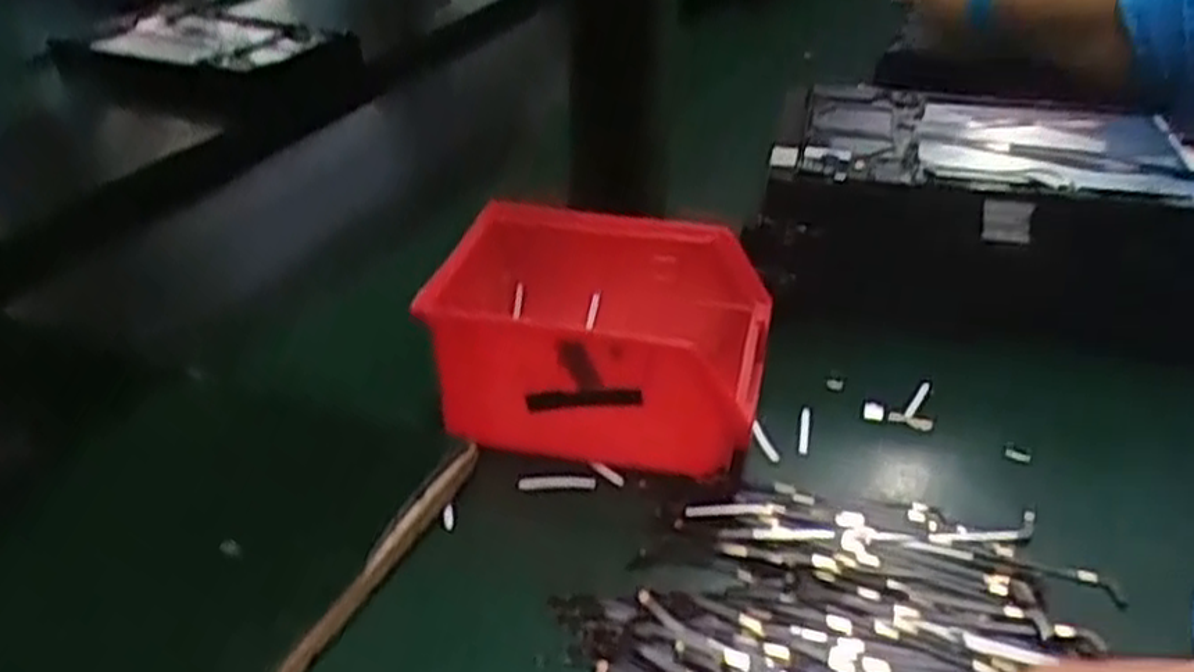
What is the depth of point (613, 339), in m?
0.425
